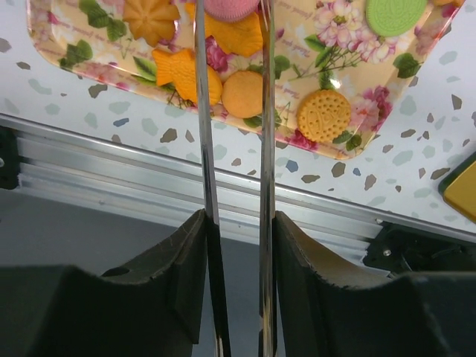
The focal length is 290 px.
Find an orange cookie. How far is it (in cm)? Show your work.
Position in the image: (324, 111)
Edge pixels: (303, 134), (342, 96)
Size in pixels = √((342 - 303)² + (134 - 96)²) = 54 px
Physical size ≈ 4.7 cm
Depth = focal length · physical size / size in pixels = 290 · 4.7 / 54 = 25.2 cm
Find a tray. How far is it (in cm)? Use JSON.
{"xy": [367, 67], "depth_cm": 24.6}
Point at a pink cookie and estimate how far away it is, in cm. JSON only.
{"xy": [236, 14], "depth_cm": 20.0}
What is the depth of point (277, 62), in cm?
24.2
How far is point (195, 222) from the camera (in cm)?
12.4
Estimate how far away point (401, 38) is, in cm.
23.4
